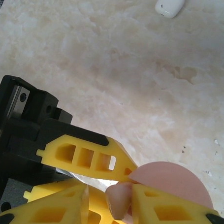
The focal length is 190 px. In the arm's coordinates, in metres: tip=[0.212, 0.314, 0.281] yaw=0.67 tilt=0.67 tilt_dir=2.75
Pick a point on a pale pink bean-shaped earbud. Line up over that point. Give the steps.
Pale pink bean-shaped earbud: at (119, 203)
Spot straight below the gripper: (111, 192)
Error right in the image ≈ 0.004 m
Error up in the image ≈ -0.005 m
Image right, in the arm's axes = (cos(yaw), sin(yaw)) = (cos(0.67), sin(0.67)) = (0.784, 0.621)
Image up, in the arm's axes = (-sin(yaw), cos(yaw)) = (-0.621, 0.784)
Move = error right × image right + error up × image up = 0.004 × (0.784, 0.621) + (-0.005) × (-0.621, 0.784) = (0.006, -0.001) m
Target = tip + move = (0.212, 0.314) + (0.006, -0.001) = (0.218, 0.313) m
Distance to move = √(0.006² + (-0.001)²) = 0.006 m
Lined up to begin with (within 0.02 m)? 0.006 < 0.02, so yes
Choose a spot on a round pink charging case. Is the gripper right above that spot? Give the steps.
Round pink charging case: at (174, 178)
Spot straight below the gripper: (111, 192)
Error right in the image ≈ 0.029 m
Error up in the image ≈ 0.005 m
Image right, in the arm's axes = (cos(yaw), sin(yaw)) = (cos(0.67), sin(0.67)) = (0.784, 0.621)
Image up, in the arm's axes = (-sin(yaw), cos(yaw)) = (-0.621, 0.784)
Move = error right × image right + error up × image up = 0.029 × (0.784, 0.621) + 0.005 × (-0.621, 0.784) = (0.020, 0.022) m
Target = tip + move = (0.212, 0.314) + (0.020, 0.022) = (0.232, 0.336) m
Distance to move = √(0.020² + 0.022²) = 0.030 m
Lined up (within 0.02 m)? 0.030 ≥ 0.02, so no
